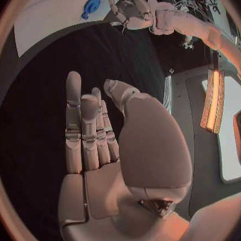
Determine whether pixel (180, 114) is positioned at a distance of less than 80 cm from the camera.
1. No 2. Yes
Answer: 1
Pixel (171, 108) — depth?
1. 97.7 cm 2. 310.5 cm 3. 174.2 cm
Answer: 3
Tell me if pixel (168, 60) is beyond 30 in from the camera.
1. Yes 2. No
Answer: 1
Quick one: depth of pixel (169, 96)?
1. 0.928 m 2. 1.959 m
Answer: 2
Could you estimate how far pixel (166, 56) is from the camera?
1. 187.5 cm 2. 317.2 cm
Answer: 1
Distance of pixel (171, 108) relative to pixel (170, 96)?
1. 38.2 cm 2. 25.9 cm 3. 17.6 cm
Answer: 1
